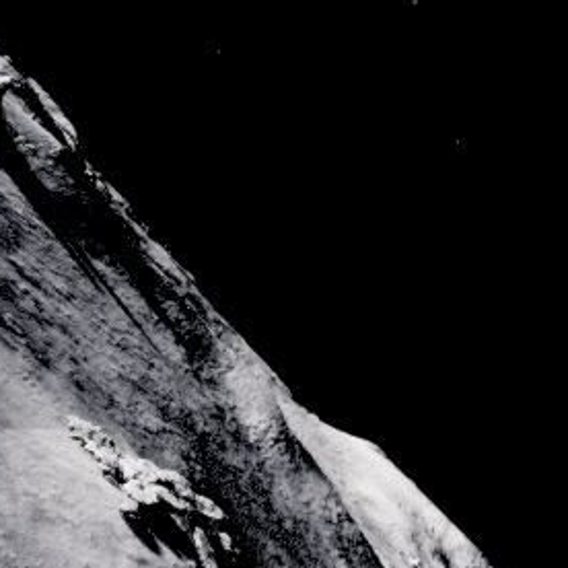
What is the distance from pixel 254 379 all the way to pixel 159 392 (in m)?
34.4

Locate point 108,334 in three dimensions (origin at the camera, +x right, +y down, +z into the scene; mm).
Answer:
(-11525, 3191, 41442)

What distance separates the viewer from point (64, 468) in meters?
14.3

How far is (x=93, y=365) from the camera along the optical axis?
105 ft

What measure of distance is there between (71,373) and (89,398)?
4.08ft

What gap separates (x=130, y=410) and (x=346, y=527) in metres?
41.5

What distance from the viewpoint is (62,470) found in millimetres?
14133

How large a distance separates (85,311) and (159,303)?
29.8 meters

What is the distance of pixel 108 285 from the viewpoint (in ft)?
184

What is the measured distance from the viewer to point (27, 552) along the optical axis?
1073cm

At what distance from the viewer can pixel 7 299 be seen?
23500mm

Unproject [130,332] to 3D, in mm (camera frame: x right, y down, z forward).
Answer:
(-11911, 3596, 49199)

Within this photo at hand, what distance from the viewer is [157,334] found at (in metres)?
60.4

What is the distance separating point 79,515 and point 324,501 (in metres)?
58.9

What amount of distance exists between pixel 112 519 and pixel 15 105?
219 ft

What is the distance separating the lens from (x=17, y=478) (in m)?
12.3

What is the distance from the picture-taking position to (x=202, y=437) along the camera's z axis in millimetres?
46961

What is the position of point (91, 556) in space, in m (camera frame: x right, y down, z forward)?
(-3.68, 5.05, 12.38)
